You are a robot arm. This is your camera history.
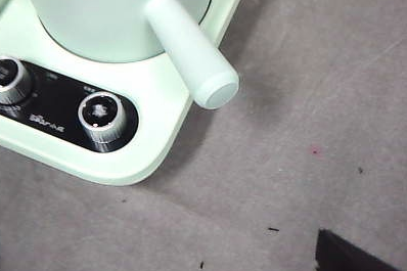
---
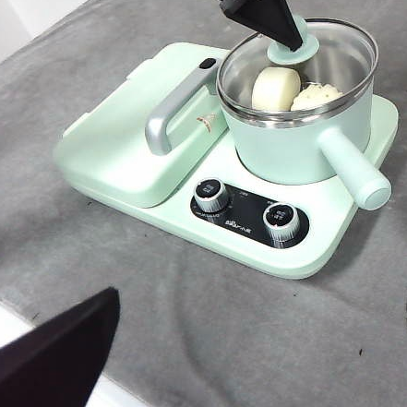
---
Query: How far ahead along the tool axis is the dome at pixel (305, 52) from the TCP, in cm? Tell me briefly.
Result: Still 30.9 cm.
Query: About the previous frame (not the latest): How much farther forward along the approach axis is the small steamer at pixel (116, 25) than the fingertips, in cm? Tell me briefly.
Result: Close to 23.0 cm.
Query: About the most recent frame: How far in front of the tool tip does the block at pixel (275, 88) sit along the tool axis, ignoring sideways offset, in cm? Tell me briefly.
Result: Approximately 34.1 cm.
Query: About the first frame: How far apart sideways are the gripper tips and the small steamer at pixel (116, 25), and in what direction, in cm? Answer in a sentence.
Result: My estimate is 2.8 cm left.
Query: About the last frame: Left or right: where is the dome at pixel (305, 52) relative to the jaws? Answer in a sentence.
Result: I'm going with right.
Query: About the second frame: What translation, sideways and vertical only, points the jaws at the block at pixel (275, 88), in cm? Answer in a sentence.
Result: Translate 1.3 cm right and 2.4 cm up.
